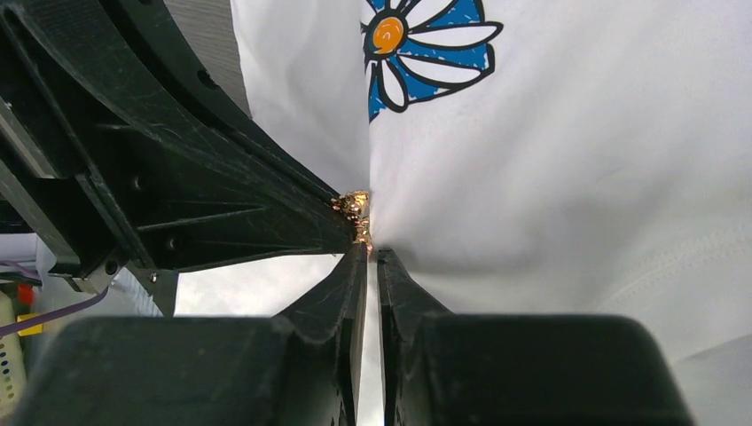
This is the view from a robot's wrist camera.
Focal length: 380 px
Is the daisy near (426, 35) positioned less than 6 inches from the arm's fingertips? Yes
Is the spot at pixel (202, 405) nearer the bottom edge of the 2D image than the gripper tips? Yes
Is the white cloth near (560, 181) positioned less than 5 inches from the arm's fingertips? Yes
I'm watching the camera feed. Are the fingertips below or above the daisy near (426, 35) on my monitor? Below
